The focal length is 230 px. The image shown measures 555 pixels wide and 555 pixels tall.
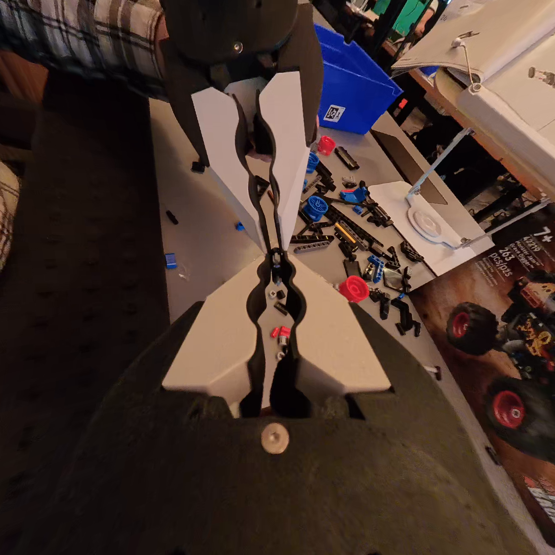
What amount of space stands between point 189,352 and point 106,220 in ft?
0.612

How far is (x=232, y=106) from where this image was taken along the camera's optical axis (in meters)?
0.136

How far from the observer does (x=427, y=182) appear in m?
0.566

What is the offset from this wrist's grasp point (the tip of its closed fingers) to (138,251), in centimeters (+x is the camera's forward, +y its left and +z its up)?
(4.4, 11.7, 0.7)

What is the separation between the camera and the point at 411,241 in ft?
1.298

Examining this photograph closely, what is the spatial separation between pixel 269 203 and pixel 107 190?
17.9 centimetres

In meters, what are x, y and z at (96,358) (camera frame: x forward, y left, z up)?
(0.150, 0.117, -0.052)

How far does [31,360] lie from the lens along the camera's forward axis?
0.138 m

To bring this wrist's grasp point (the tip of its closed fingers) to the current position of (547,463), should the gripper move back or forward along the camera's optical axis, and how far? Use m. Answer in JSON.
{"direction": "forward", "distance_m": 0.060}

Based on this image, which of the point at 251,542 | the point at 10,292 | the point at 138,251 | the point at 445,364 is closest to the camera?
the point at 251,542

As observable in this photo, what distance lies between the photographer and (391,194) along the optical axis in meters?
0.458

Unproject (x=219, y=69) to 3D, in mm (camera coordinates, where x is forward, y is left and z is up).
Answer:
(133, 33, 119)

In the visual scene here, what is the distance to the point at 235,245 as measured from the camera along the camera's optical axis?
260mm

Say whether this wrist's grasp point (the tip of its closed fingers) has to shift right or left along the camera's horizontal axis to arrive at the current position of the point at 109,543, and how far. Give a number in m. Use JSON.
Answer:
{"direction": "left", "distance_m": 0.027}

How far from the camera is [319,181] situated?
387 millimetres

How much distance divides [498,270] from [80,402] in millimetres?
365

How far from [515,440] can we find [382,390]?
298 mm

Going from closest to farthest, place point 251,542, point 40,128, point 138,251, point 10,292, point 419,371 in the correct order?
1. point 251,542
2. point 419,371
3. point 10,292
4. point 138,251
5. point 40,128

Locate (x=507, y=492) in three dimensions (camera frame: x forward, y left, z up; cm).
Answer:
(22.8, -22.6, -21.1)

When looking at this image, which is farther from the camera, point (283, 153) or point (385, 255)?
point (385, 255)

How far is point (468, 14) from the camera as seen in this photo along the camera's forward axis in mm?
348

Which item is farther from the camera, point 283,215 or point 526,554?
point 283,215

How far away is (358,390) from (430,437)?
17mm

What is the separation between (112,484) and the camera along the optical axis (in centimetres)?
4.3

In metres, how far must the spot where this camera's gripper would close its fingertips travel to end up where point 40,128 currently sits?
0.265

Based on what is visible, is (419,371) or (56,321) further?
(56,321)

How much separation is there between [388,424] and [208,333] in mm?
57
